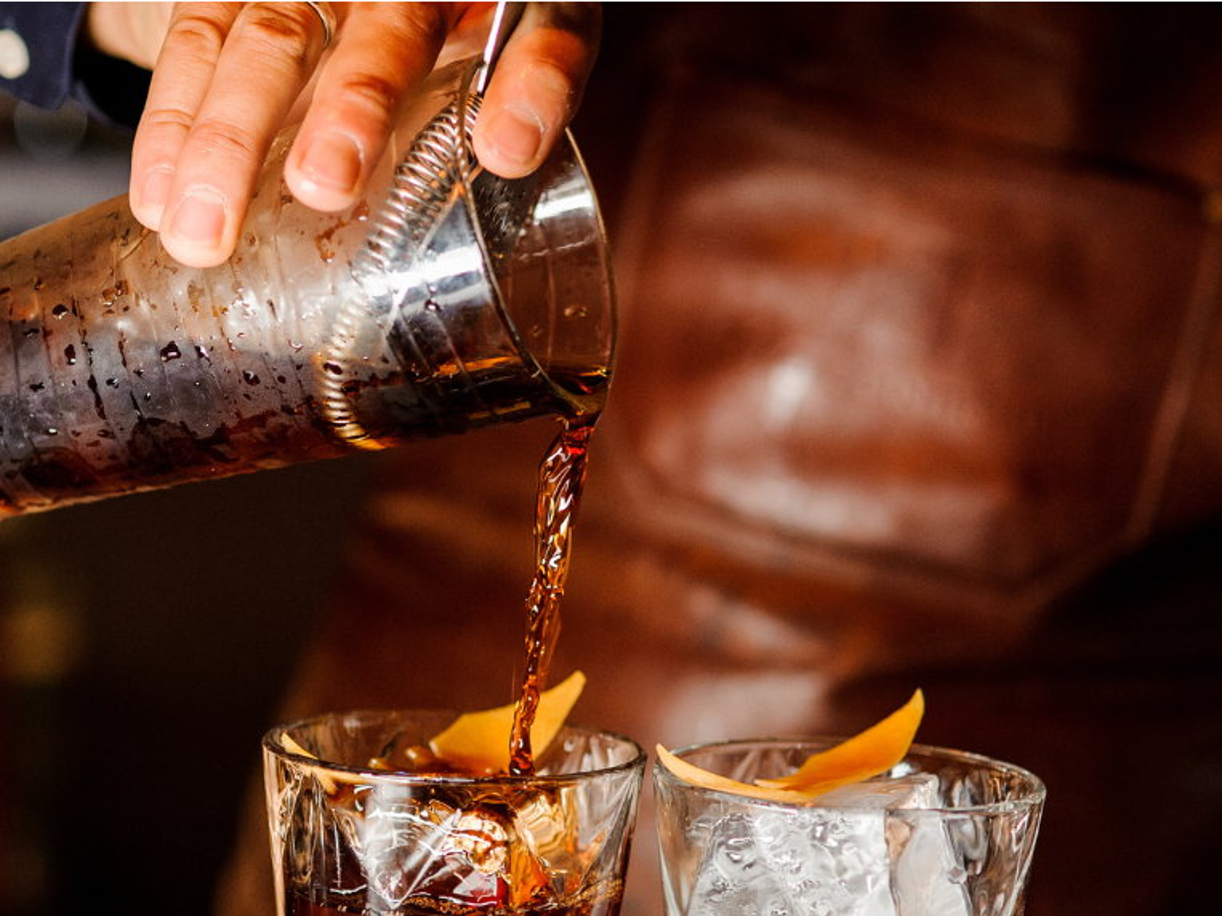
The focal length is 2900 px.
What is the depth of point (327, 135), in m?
0.678
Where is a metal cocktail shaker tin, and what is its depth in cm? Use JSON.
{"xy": [257, 329], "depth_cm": 69.3}
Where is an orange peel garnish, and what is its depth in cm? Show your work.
Pixel: (820, 763)
Endpoints: (675, 777), (913, 740)
Size in the image = sqrt((913 - 675)^2 + (777 - 740)^2) = 241 px
Actual size ≈ 5.6 cm
Distance from the camera = focal length * actual size / size in the image = 2900 * 5.6 / 241 = 67.4 cm
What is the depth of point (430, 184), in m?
0.679
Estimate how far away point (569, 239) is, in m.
0.700
